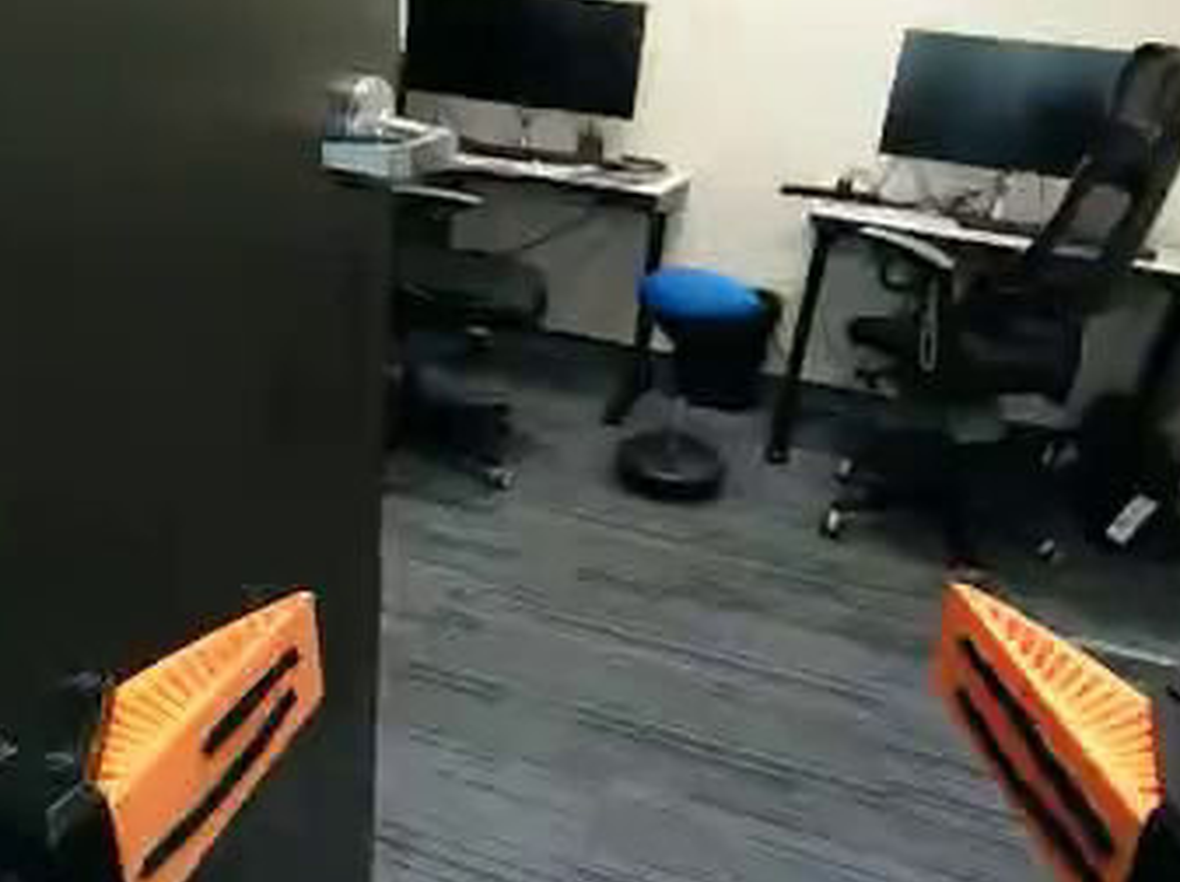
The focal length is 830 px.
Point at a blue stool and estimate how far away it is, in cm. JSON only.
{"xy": [705, 316], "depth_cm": 207.5}
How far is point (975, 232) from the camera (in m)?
2.473
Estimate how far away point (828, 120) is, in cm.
283.6
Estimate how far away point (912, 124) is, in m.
2.532
